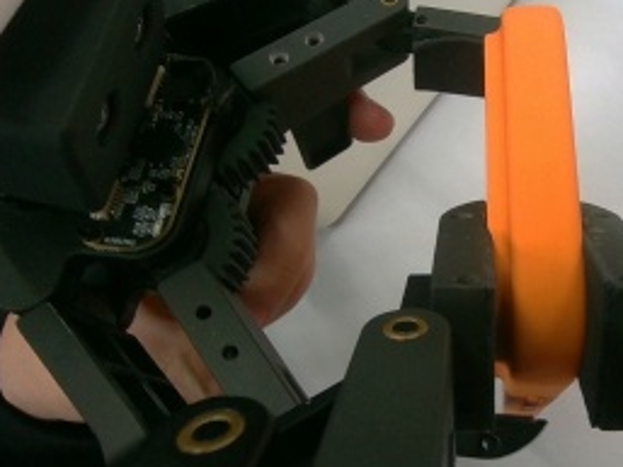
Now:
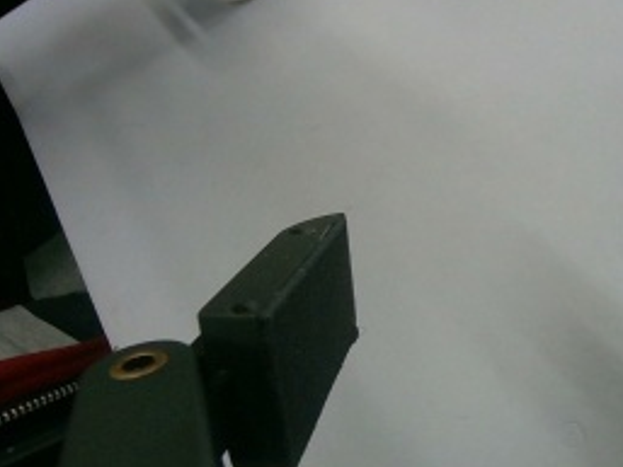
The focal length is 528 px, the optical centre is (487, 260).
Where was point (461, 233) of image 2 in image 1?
out of view
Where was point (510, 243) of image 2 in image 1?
out of view
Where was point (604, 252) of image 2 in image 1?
out of view
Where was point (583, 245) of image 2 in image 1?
out of view
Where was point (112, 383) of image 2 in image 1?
on the gripper
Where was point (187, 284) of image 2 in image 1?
out of view
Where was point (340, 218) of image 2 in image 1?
on the gripper
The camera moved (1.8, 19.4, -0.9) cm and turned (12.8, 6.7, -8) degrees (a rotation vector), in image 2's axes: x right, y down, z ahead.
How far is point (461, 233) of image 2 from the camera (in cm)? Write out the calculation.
Match in image 1: out of view, so can't triangulate
Estimated depth ≈ 18.6 cm
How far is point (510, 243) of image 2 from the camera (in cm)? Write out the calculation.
Match in image 1: out of view, so can't triangulate
Estimated depth ≈ 17.8 cm
